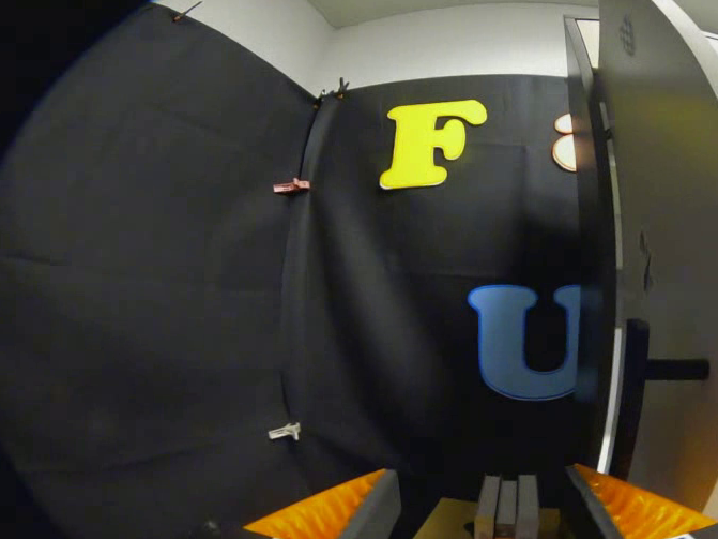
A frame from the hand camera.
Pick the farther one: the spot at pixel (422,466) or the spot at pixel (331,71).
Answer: The spot at pixel (331,71) is the farther one.
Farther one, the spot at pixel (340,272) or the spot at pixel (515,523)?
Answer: The spot at pixel (340,272), by depth.
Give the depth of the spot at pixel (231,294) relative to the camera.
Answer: Approximately 29.7 in.
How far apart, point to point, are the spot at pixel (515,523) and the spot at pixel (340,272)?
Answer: Around 29.4 in, point to point.
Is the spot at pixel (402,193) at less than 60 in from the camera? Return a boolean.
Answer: true
